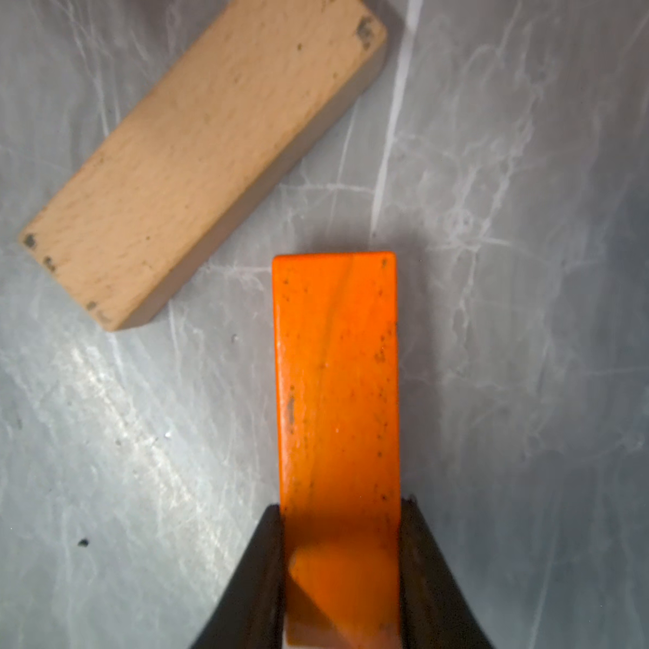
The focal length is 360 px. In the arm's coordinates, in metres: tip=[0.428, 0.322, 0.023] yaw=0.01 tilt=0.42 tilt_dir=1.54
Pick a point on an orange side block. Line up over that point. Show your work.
Orange side block: at (332, 291)
Going straight down, the gripper lands at: (347, 524)
Error right in the picture ≈ -0.004 m
Error up in the picture ≈ 0.057 m
Picture right, in the arm's axes = (cos(yaw), sin(yaw)) = (cos(0.01), sin(0.01)) = (1.000, 0.010)
Picture up, in the arm's axes = (-sin(yaw), cos(yaw)) = (-0.010, 1.000)
Move = error right · picture right + error up · picture up = -0.004 · (1.000, 0.010) + 0.057 · (-0.010, 1.000) = (-0.005, 0.057) m
New position = tip + move = (0.428, 0.322) + (-0.005, 0.057) = (0.423, 0.379) m
Distance to move = √((-0.005)² + 0.057²) = 0.057 m
Lined up before the move (within 0.02 m)? 0.057 ≥ 0.02, so no
